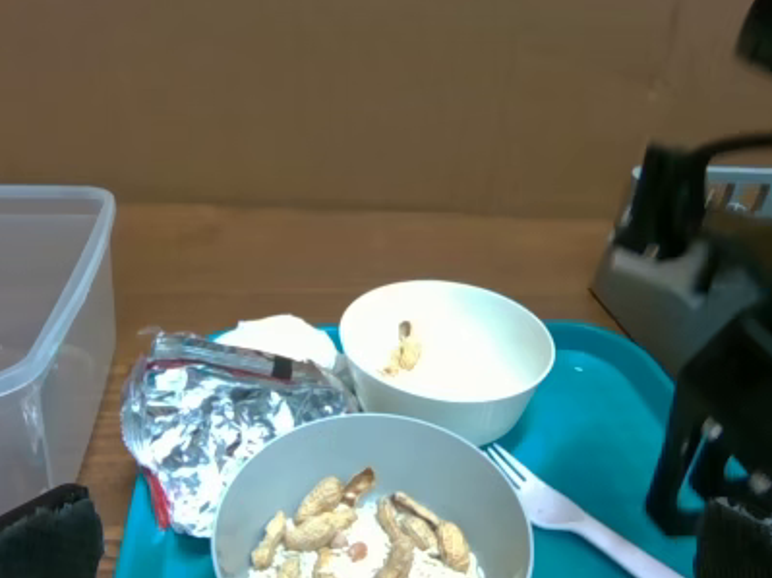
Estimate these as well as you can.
Question: I need the distance from the fingertips to the teal tray at (x=585, y=437). No need to be exact. Don't use digits.
Answer: twenty-nine centimetres

Question: I need the distance from the fingertips to the scrap-filled bowl at (x=426, y=462). No need to be exact. Don't use digits.
Answer: nineteen centimetres

Question: I need the distance from the fingertips to the foil wrapper at (x=215, y=399). No need to be exact. Don't use digits.
Answer: twenty-one centimetres

